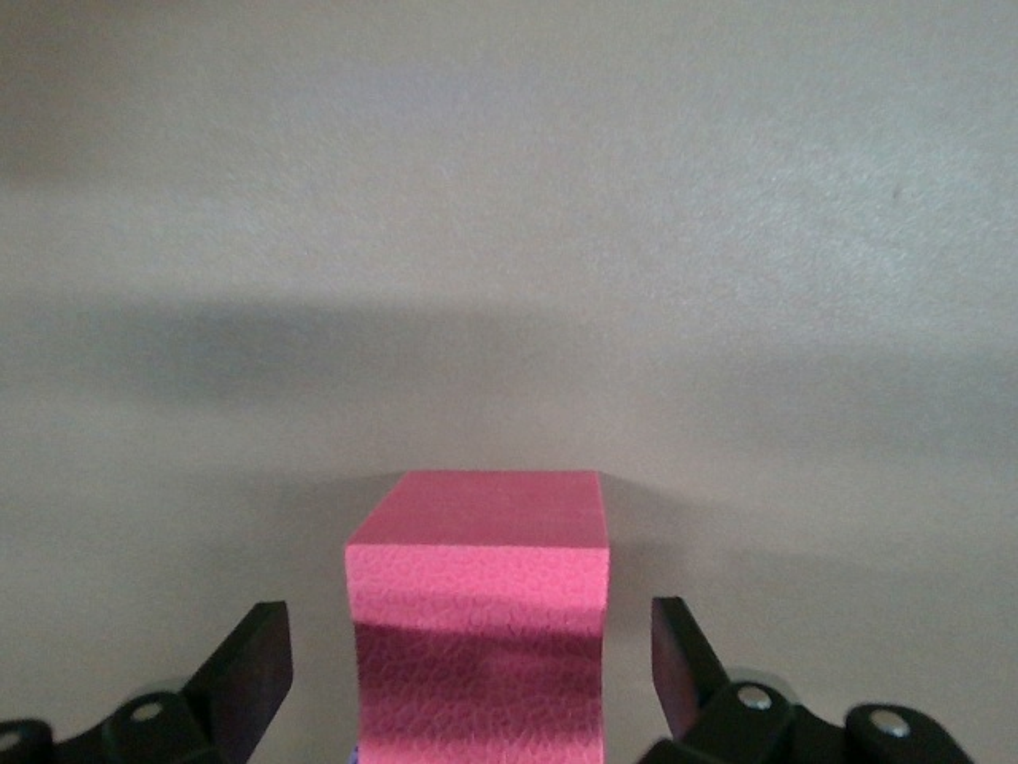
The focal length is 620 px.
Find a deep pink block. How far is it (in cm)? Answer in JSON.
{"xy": [479, 569], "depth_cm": 13.6}
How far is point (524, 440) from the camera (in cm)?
19.1
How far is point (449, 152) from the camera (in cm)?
17.9
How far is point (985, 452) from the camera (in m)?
0.181
